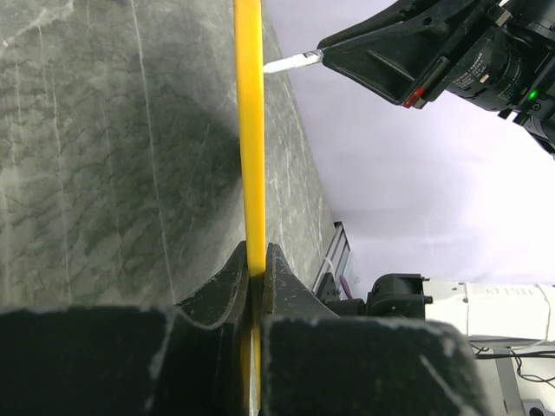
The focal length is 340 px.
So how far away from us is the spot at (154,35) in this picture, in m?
0.293 m
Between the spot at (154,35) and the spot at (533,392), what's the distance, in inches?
36.3 in
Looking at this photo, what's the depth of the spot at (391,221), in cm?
71.6 cm
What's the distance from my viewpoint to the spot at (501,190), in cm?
63.2 cm
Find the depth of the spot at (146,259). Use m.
0.234 m
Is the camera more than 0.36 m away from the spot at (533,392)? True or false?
true
